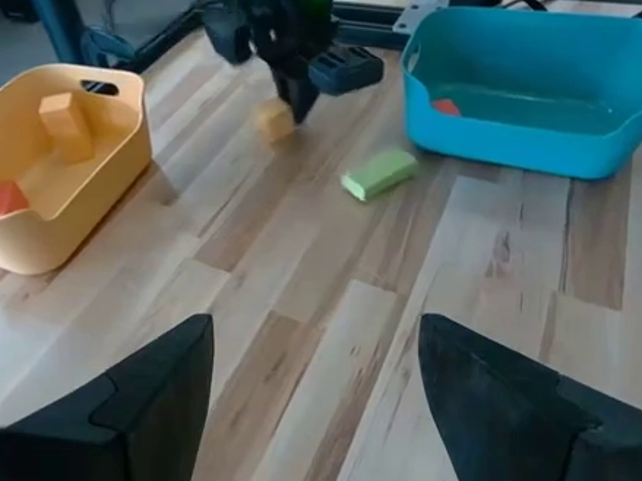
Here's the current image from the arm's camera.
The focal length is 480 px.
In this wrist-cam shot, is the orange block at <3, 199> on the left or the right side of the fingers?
left

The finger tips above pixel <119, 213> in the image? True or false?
false

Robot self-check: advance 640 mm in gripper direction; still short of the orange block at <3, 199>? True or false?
false

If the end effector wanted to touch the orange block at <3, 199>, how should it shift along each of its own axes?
252 mm left, 40 mm down and 308 mm forward

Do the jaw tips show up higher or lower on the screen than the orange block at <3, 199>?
lower

